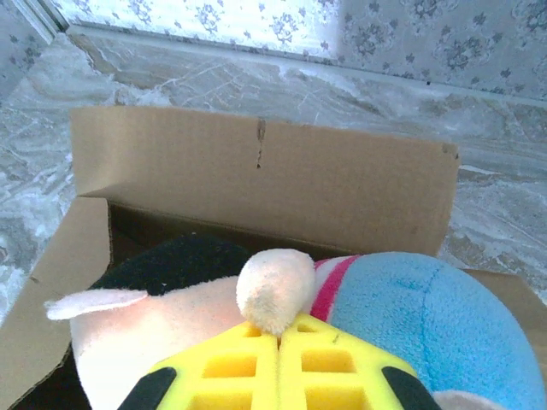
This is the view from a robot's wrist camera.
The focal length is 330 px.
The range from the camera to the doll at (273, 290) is 8.0 cm.
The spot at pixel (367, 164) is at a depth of 17.3 cm.
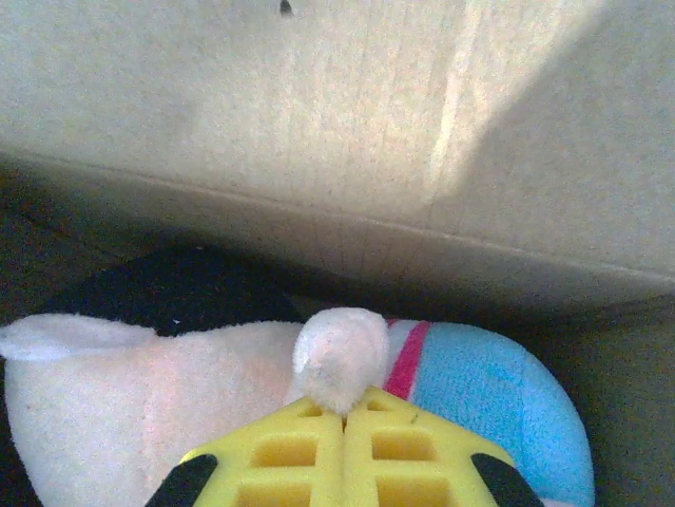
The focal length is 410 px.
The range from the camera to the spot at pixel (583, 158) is 8.0 cm.
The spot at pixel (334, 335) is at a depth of 8.3 cm.
